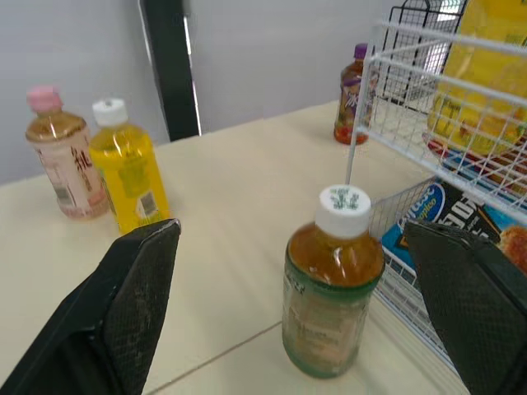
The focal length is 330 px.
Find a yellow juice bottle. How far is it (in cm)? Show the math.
Location: (121, 148)
Endpoints: (100, 171), (153, 152)
Apparent size = √((153 - 100)² + (171 - 152)²) = 56 px
True size ≈ 5.5 cm
Distance from the camera = focal length × true size / apparent size = 330 × 5.5 / 56 = 32.4 cm
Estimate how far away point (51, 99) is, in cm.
34.2
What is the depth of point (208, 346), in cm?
27.9
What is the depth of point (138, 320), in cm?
6.9
